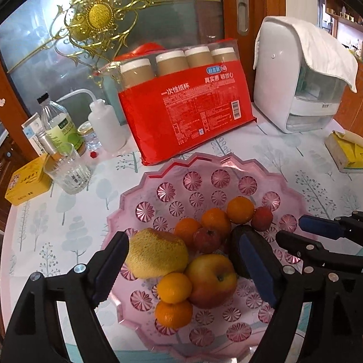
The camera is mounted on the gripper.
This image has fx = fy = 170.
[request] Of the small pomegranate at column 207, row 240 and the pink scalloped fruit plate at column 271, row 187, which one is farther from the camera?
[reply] The more distant is the pink scalloped fruit plate.
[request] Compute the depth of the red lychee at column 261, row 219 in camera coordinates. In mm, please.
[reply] Roughly 209 millimeters.
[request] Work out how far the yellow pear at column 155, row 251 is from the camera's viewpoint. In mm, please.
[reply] Roughly 162 millimeters from the viewpoint.
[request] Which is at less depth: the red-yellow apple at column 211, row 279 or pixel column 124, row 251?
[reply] Pixel column 124, row 251 is in front.
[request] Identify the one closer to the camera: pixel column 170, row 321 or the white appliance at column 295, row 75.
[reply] Pixel column 170, row 321 is nearer the lens.
